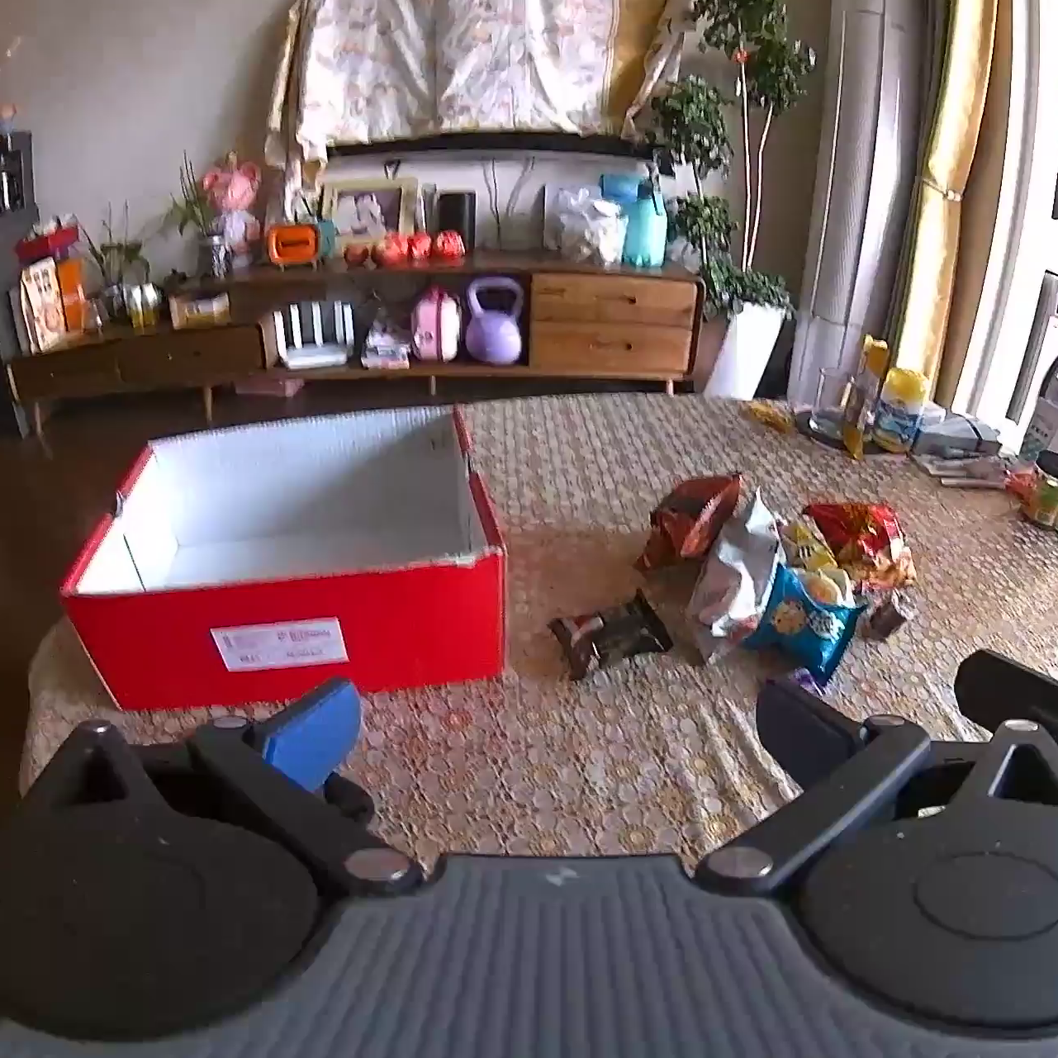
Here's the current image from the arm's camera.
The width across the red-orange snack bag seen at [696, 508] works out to 5.2 centimetres.
